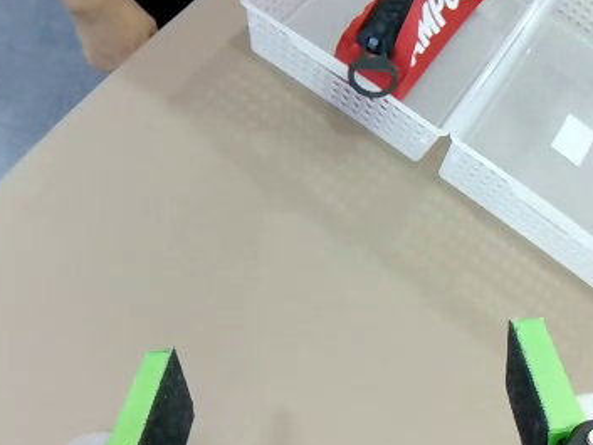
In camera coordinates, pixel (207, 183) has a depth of 20.3 inches.
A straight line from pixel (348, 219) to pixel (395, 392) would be 5.9 inches long.
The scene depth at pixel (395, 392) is 18.4 inches.
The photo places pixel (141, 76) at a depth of 21.5 inches.
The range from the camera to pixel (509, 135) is 22.1 inches.
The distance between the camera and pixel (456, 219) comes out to 20.7 inches.
